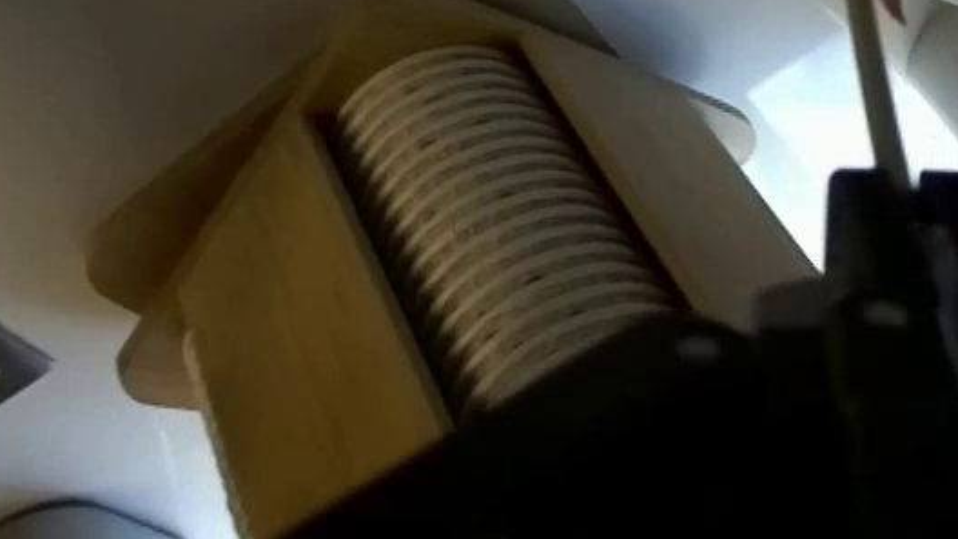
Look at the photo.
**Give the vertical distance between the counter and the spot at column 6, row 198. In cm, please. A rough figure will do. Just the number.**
0

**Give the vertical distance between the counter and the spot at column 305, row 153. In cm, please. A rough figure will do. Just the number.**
5

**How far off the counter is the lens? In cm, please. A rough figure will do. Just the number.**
40

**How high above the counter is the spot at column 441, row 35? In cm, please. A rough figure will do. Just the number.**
3

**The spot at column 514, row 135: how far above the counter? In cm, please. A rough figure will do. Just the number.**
8

